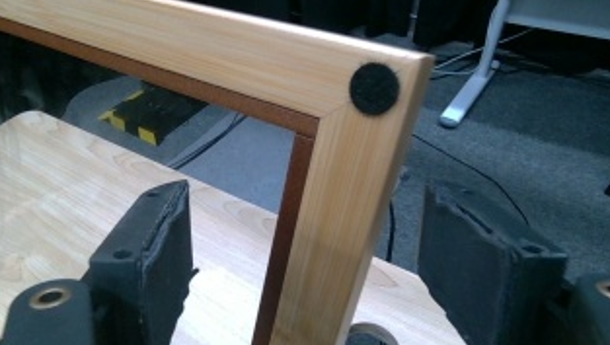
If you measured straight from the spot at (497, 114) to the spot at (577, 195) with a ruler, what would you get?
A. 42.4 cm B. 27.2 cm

A. 42.4 cm

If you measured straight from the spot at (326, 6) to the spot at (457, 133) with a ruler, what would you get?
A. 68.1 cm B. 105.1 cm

A. 68.1 cm

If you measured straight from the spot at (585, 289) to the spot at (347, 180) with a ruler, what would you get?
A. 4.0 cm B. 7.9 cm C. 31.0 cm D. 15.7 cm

A. 4.0 cm

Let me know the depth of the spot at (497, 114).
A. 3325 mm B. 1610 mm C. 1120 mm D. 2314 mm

B. 1610 mm

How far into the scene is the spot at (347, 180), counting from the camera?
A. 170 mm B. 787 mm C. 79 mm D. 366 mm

C. 79 mm

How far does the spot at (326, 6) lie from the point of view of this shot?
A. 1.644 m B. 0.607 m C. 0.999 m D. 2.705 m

A. 1.644 m

